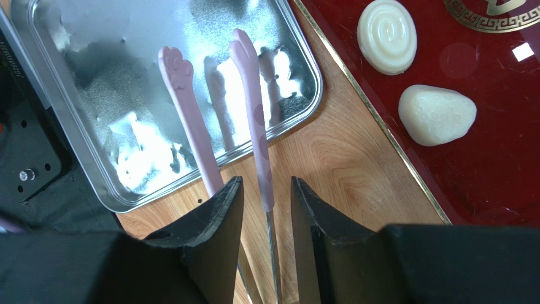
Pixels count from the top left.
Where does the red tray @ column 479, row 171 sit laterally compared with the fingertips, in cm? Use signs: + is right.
11.1
